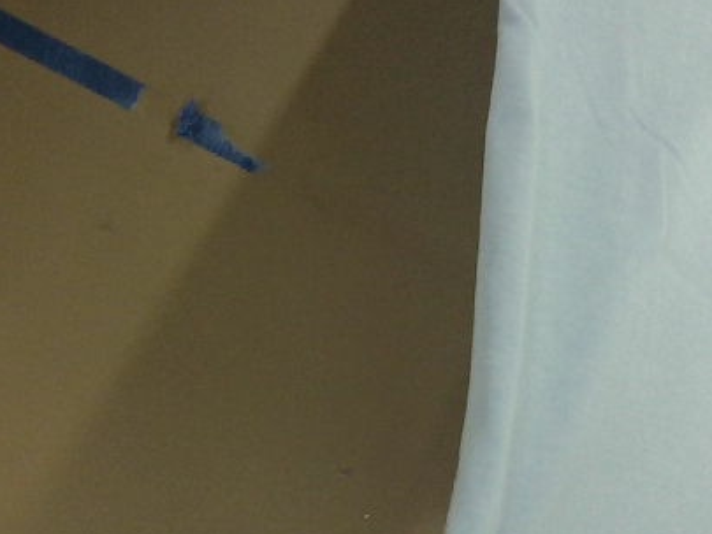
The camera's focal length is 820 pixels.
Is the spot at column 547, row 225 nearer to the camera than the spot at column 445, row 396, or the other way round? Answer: I'd say the spot at column 547, row 225.
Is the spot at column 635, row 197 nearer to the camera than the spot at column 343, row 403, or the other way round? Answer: I'd say the spot at column 635, row 197.
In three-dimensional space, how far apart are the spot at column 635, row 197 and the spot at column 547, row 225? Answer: ~0.036 metres
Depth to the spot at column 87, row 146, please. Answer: Around 0.278 metres.
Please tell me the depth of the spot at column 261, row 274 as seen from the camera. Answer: It's roughly 0.293 metres from the lens.
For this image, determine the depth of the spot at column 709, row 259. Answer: Estimated at 0.275 metres.
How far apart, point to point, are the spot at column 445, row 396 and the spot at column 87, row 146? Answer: Approximately 0.157 metres.
